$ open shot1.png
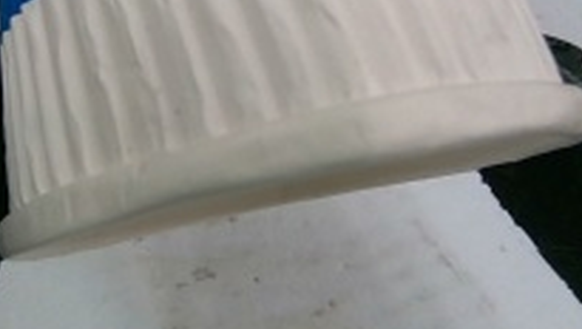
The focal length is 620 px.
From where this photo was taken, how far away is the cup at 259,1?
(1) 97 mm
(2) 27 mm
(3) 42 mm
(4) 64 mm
4
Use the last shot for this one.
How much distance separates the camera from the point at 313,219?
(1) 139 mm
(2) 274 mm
2
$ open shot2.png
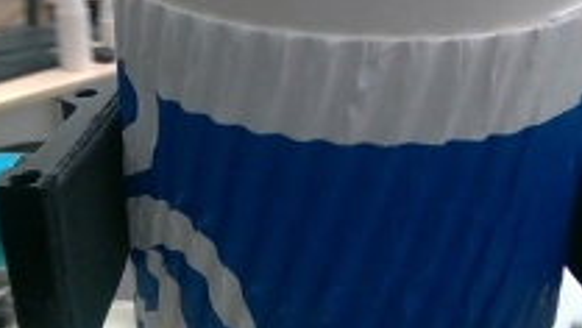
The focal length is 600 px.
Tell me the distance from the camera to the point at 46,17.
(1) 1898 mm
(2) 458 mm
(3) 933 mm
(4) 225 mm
1
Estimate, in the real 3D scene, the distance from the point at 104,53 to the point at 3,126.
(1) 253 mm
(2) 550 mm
2
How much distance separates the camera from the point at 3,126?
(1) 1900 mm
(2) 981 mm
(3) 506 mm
1
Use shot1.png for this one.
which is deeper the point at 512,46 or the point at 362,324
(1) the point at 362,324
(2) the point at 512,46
1
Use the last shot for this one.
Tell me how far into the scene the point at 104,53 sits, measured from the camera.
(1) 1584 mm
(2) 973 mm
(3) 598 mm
1
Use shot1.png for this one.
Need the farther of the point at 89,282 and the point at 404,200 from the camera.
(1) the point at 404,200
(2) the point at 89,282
1
